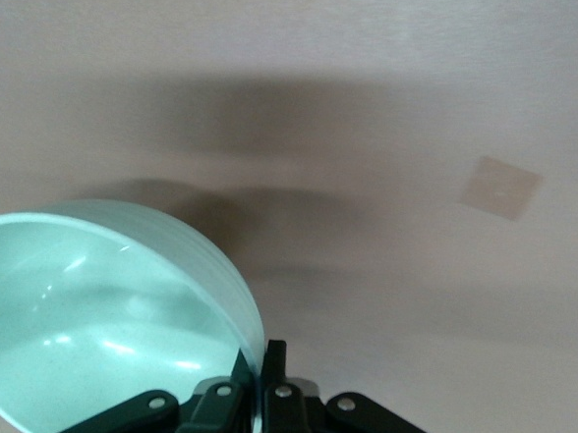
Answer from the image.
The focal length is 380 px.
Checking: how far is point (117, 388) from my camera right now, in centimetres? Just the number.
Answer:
18.5
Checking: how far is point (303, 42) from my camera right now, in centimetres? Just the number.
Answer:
15.9
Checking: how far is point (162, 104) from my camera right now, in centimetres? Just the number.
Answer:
17.7
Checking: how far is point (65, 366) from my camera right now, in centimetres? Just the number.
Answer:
17.5
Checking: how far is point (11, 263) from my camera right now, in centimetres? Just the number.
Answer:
15.2
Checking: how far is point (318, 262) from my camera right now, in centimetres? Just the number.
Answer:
19.8
